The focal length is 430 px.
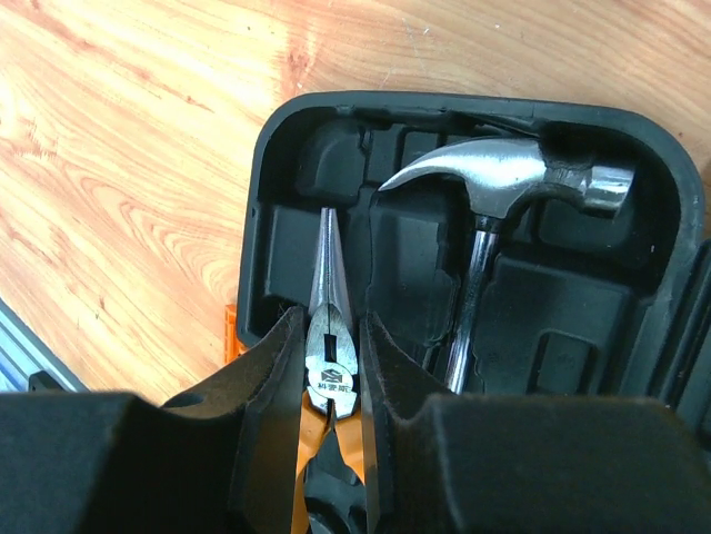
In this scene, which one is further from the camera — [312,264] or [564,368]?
[312,264]

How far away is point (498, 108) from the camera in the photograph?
11.9 cm

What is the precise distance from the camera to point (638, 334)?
0.382 ft

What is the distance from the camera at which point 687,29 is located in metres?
0.121

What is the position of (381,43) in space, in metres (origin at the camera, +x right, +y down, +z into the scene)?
(0.011, -0.085, 0.166)

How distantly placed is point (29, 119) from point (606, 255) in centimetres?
36.4

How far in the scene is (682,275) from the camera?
0.350 ft

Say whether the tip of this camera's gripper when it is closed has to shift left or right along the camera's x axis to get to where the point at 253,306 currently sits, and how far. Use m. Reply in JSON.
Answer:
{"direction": "left", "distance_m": 0.036}

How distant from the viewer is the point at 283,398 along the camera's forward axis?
0.101 m

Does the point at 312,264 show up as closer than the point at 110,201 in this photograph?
Yes

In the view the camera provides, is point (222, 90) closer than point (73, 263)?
Yes

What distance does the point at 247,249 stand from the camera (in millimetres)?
177

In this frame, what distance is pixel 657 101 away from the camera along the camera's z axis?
128mm

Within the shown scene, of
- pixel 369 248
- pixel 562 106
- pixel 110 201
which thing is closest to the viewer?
pixel 562 106

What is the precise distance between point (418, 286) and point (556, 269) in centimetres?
4.4

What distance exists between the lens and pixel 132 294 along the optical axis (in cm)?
28.3

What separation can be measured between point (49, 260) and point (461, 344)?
326 mm

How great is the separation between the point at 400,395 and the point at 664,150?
0.286 ft

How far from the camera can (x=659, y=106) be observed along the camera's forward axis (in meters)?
0.128

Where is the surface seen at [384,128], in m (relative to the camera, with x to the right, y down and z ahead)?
(0.012, -0.051, 0.162)

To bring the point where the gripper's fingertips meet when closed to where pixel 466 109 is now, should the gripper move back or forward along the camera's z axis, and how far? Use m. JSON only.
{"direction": "back", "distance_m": 0.026}

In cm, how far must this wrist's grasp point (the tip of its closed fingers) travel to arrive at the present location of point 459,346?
4.5

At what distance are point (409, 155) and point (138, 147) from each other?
0.172 m

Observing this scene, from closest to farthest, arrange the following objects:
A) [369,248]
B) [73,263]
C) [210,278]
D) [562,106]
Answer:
[562,106] < [369,248] < [210,278] < [73,263]

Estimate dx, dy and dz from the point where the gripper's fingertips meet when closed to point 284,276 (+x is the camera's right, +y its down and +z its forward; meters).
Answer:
(-0.021, -0.014, 0.030)

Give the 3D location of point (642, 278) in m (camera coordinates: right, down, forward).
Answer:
(0.080, 0.004, 0.118)

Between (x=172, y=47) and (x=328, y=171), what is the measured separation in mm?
116
